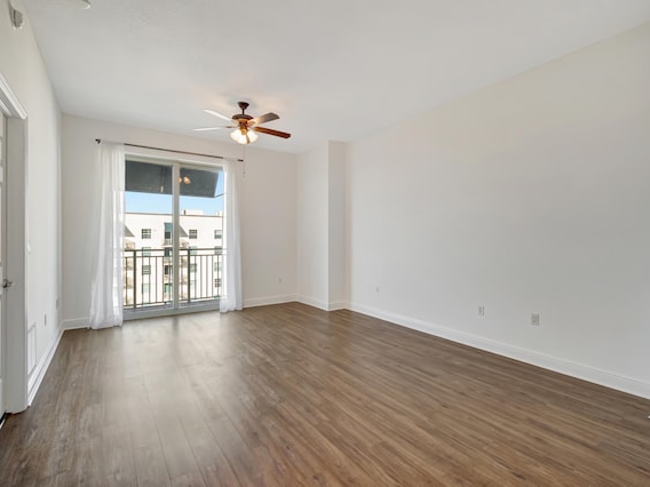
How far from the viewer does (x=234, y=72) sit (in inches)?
134

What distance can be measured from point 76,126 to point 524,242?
5.87m

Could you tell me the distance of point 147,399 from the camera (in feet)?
8.88

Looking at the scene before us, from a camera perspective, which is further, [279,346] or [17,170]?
[279,346]

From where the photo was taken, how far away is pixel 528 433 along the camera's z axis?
2.10m

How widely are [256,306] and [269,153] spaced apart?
2.84 meters

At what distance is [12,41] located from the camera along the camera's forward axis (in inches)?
89.7

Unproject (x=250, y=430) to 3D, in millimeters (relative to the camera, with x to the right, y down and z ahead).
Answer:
(-485, 1227, 2230)

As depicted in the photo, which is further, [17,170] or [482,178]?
[482,178]

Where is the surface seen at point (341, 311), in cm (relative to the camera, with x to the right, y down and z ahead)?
(30, 116, 572)

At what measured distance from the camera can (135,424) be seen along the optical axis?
234cm

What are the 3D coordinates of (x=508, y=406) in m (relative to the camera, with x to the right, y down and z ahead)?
(1.38, 1.22, 2.46)

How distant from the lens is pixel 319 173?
6016mm

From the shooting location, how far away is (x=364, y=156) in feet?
18.0

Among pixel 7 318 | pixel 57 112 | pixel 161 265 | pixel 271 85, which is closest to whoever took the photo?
pixel 7 318

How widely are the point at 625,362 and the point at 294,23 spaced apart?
3.81 meters

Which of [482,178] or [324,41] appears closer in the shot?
[324,41]

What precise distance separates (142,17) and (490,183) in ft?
11.5

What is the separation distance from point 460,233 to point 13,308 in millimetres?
4143

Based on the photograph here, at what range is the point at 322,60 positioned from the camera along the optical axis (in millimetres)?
3126

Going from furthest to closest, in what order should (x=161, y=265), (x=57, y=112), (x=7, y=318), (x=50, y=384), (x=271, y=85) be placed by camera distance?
(x=161, y=265) → (x=57, y=112) → (x=271, y=85) → (x=50, y=384) → (x=7, y=318)

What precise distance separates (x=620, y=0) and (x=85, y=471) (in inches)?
176

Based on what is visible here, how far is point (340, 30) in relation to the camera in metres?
2.68
